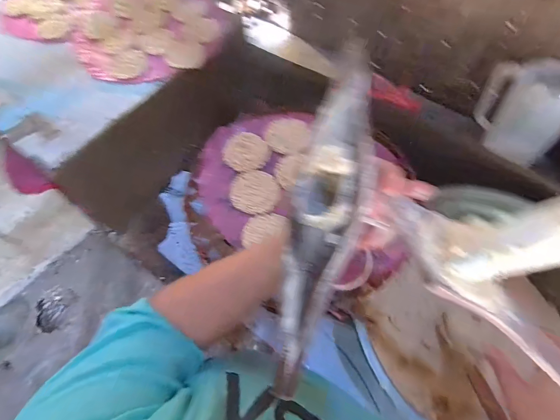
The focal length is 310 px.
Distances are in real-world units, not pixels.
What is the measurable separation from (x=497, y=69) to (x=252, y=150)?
476 mm

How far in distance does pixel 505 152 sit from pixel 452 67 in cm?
22.1

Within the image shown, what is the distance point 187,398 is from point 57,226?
146.5 centimetres

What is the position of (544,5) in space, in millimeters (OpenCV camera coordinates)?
(446, -345, 530)

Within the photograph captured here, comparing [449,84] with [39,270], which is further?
[39,270]

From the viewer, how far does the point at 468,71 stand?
2.268 ft

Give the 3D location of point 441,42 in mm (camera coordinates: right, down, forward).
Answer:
(355, -367, 687)

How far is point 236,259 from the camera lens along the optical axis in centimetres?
33.5

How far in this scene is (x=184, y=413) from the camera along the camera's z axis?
0.241 m

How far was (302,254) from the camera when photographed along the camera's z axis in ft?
0.748

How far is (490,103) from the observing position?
620mm

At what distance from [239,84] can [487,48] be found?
0.535 metres

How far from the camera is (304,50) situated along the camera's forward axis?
851 millimetres

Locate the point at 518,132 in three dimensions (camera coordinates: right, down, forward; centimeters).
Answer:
(48.7, -15.8, 64.0)

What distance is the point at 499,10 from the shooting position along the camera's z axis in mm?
582

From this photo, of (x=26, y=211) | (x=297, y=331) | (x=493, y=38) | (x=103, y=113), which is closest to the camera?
(x=297, y=331)

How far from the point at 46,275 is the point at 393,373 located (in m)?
1.555

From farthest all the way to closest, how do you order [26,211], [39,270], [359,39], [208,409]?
[39,270], [26,211], [359,39], [208,409]

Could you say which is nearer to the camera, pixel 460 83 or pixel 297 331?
pixel 297 331

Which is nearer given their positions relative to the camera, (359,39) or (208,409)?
(208,409)

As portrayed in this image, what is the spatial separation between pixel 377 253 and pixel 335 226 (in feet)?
0.860

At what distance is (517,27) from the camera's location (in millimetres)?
568

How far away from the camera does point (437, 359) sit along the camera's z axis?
55.1 centimetres
